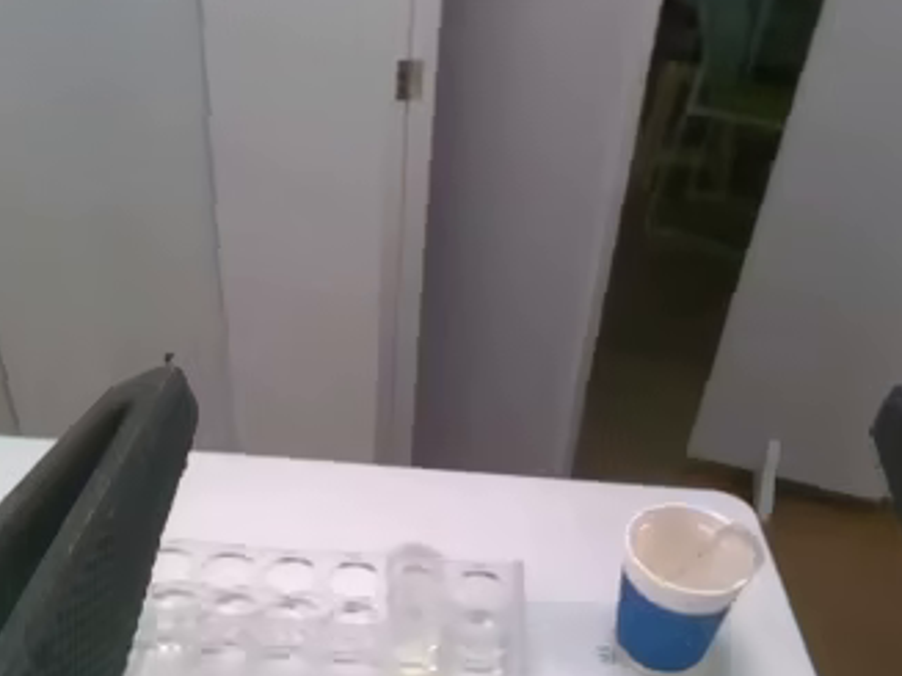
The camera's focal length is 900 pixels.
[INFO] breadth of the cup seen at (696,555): 6 cm
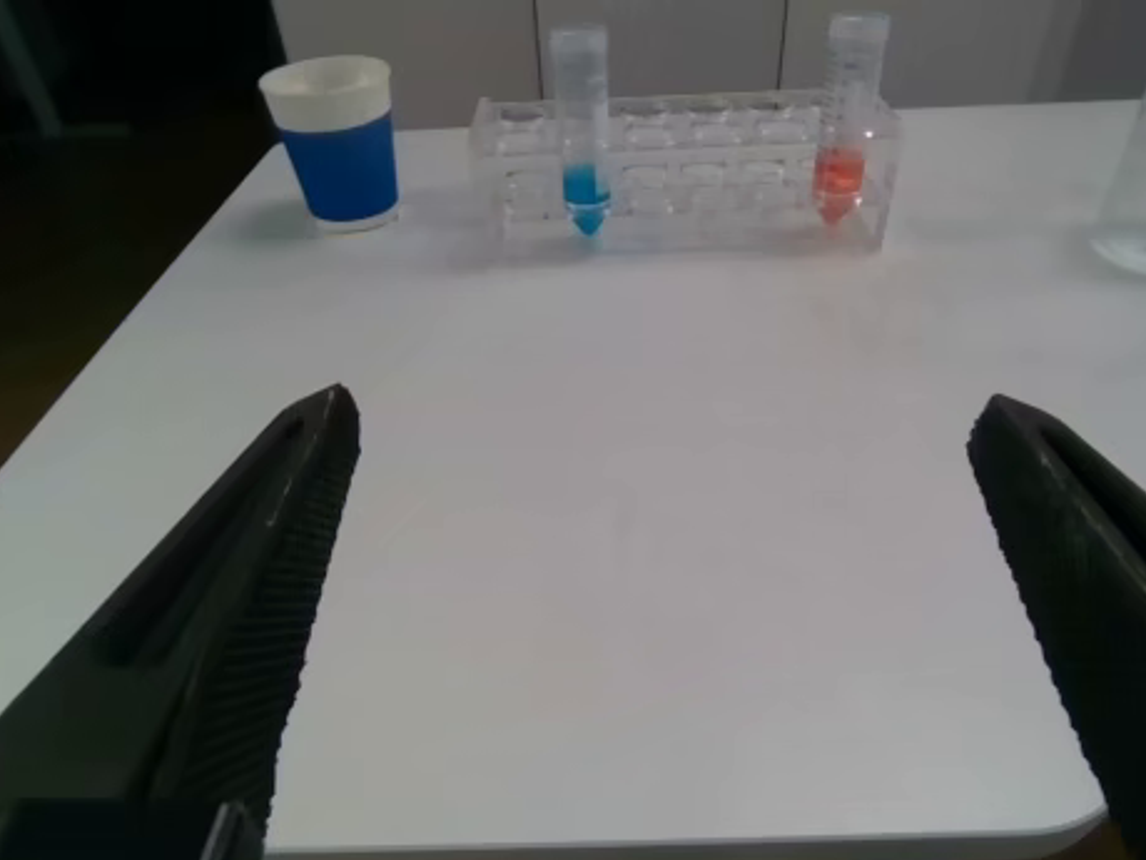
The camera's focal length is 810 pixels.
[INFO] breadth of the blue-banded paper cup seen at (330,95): 6 cm
